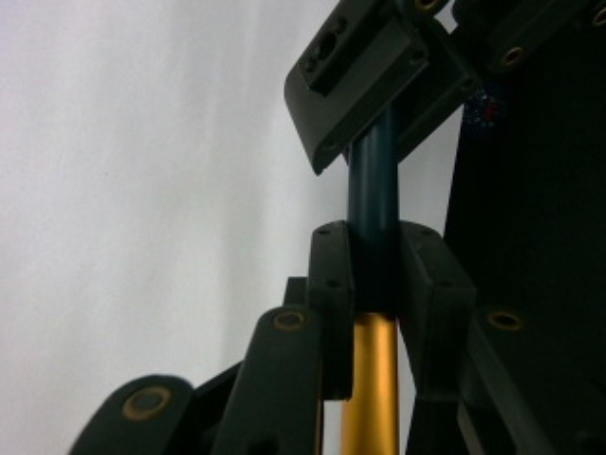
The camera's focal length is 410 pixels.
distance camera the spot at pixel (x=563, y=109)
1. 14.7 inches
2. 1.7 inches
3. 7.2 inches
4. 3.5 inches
3.
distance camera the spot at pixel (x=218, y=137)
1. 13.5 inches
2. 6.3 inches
2.
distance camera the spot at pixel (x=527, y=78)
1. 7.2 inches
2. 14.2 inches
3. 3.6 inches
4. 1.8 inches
1.
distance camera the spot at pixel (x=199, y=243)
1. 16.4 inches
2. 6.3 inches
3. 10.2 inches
2.
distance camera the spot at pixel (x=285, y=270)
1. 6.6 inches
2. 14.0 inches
1.
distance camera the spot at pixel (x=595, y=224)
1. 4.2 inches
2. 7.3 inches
2.
